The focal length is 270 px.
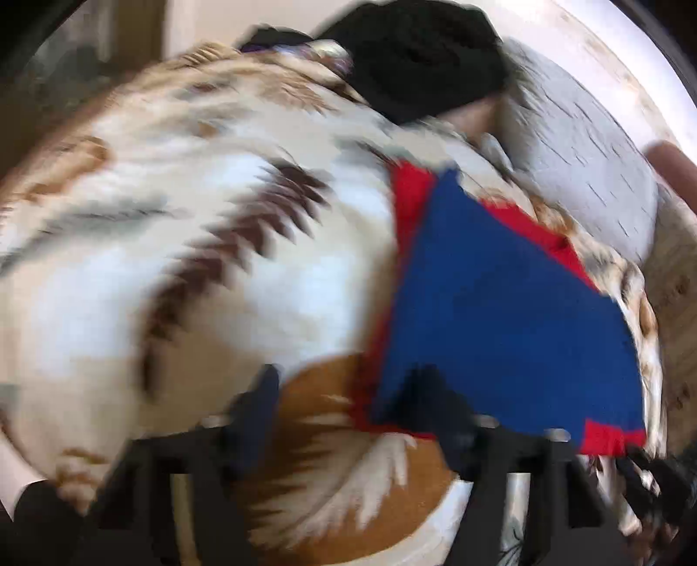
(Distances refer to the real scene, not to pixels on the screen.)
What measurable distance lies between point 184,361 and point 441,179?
258mm

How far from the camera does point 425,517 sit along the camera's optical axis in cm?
10.4

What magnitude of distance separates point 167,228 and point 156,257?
0.025 meters

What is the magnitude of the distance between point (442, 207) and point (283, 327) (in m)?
0.161

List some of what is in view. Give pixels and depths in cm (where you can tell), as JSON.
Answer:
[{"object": "grey quilted pillow", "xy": [580, 157]}, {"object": "black cloth", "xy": [418, 57]}, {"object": "leaf-patterned blanket", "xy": [174, 270], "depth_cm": 13.7}]

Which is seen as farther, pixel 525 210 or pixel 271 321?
pixel 525 210

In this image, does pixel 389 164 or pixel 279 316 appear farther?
pixel 389 164

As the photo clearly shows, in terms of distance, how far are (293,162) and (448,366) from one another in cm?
21.0

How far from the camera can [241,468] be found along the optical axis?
6.2 centimetres

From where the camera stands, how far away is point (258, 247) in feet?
0.533

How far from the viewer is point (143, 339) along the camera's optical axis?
0.368 ft

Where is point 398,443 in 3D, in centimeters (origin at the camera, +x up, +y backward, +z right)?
(-7.6, -12.5, 2.7)

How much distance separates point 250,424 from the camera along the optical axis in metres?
0.076

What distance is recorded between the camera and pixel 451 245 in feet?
0.606

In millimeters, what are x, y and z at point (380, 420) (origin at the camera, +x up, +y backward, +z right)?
(-58, -119, 16)

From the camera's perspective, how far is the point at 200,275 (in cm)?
14.1

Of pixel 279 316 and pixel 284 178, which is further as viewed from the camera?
pixel 284 178

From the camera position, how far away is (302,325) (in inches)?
5.82
